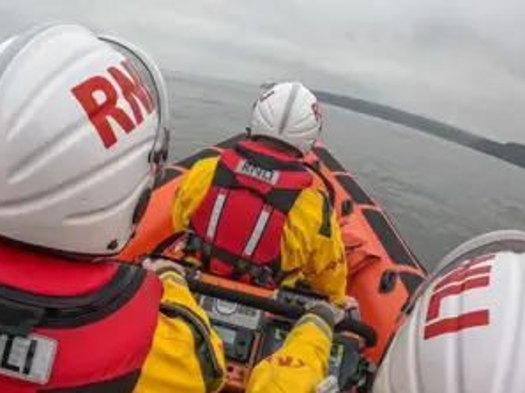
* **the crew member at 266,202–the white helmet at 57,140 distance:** 133 centimetres
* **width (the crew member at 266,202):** 50 centimetres
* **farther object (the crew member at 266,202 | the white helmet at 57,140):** the crew member
